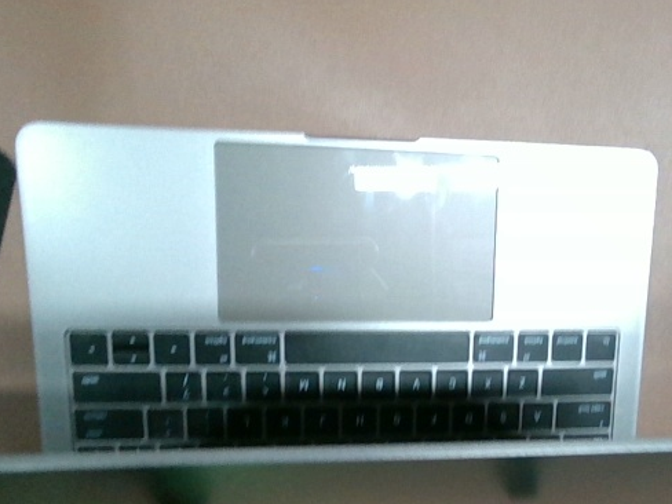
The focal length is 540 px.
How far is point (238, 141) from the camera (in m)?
0.246
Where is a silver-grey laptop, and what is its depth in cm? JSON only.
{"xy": [243, 289], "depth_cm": 25.5}
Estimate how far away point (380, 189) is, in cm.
25.7
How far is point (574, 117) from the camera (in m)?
0.270
